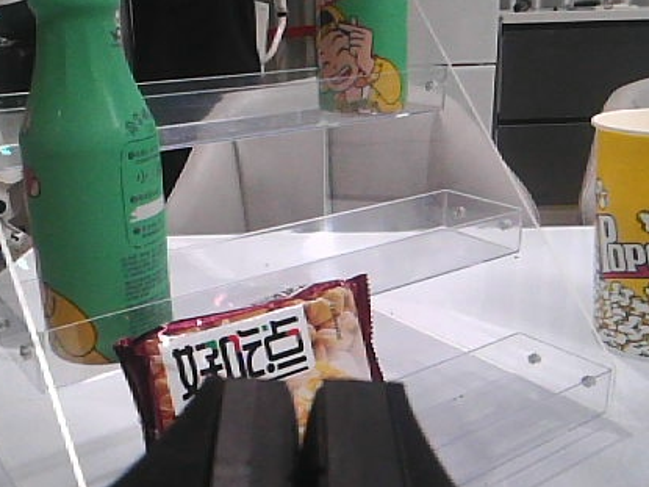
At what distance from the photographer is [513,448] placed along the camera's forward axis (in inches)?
19.17

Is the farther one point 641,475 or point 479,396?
point 479,396

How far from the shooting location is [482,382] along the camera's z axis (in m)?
0.569

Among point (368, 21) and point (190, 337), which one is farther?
point (368, 21)

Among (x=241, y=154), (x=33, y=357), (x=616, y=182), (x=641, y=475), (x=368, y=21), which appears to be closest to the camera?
(x=33, y=357)

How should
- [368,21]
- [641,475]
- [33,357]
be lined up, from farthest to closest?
[368,21] → [641,475] → [33,357]

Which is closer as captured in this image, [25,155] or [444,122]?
[25,155]

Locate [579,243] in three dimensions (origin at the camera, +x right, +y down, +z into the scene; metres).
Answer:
(0.290, 0.000, 0.885)

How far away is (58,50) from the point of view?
1.146 ft

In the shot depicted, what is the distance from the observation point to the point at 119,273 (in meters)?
0.371

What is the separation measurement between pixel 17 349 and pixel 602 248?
17.05 inches

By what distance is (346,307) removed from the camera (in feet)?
1.342

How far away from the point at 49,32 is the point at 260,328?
16.8 centimetres

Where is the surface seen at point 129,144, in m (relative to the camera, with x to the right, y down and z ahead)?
(-0.092, -0.046, 0.359)

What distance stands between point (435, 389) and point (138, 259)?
27.3 centimetres

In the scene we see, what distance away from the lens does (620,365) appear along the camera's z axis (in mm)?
592

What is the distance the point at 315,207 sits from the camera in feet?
3.581

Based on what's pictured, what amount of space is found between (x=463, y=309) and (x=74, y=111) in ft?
1.473

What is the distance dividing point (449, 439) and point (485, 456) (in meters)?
0.028

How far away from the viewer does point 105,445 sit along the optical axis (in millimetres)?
499

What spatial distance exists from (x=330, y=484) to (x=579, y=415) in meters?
0.478

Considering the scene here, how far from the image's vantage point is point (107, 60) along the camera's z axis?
0.357 meters

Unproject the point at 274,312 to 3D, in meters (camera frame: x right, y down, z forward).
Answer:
(-0.025, 0.035, 0.383)
